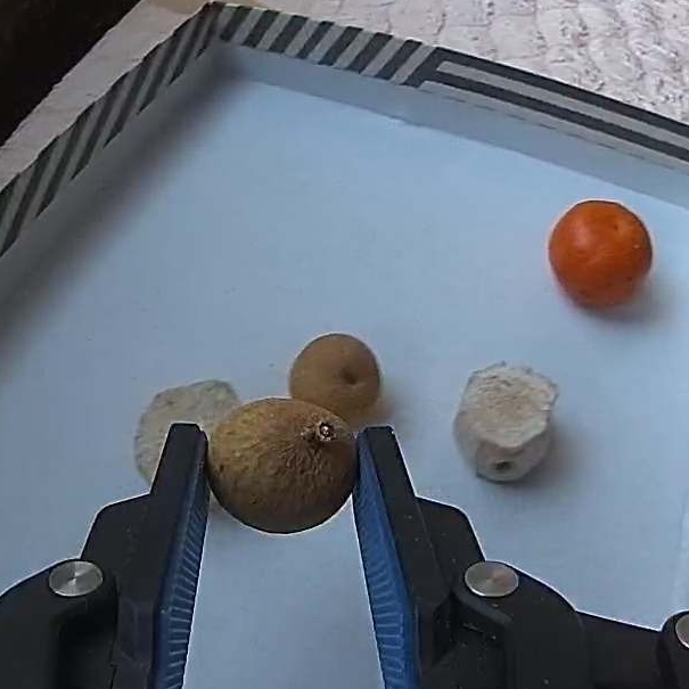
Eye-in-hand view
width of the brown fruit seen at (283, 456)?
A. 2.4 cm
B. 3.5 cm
A.
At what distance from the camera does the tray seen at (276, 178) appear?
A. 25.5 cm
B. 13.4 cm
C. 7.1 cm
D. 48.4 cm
A.
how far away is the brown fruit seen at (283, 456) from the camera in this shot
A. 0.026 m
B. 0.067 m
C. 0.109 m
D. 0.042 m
C.
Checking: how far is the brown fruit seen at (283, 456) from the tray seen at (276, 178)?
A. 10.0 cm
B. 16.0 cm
B.
